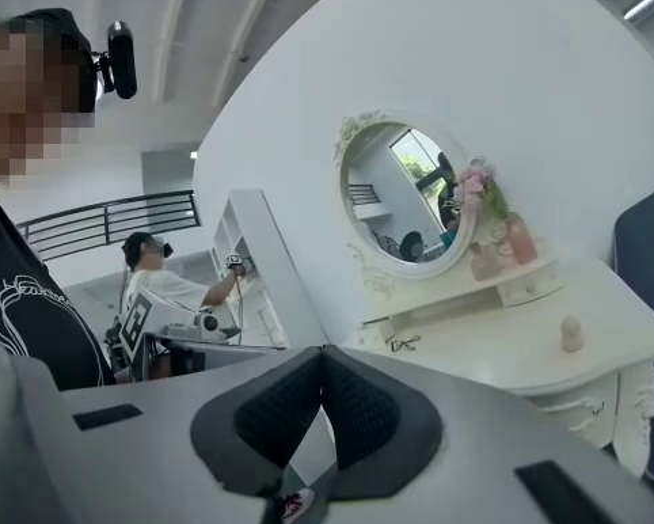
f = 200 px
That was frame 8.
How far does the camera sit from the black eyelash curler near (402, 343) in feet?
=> about 2.1 feet
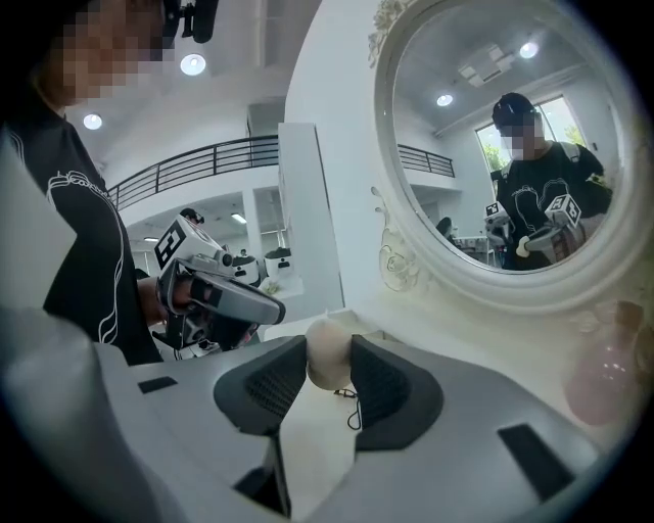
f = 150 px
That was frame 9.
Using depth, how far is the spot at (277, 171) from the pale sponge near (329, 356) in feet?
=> about 11.5 feet
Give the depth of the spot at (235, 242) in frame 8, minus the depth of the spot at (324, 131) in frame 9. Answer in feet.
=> 2.2 feet
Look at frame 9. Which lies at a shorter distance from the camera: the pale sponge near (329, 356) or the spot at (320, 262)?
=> the pale sponge near (329, 356)
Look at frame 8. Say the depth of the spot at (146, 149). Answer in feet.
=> about 9.5 feet
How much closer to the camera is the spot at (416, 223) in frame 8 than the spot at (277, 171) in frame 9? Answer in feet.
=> 6.9 feet
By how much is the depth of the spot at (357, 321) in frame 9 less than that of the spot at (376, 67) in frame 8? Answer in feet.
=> 0.5 feet
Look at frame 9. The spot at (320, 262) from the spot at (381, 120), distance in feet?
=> about 2.6 feet
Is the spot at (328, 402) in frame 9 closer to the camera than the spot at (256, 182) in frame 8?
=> yep
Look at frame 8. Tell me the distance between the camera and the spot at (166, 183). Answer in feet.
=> about 10.4 feet
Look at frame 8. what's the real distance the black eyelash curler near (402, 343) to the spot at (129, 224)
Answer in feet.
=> about 13.4 feet
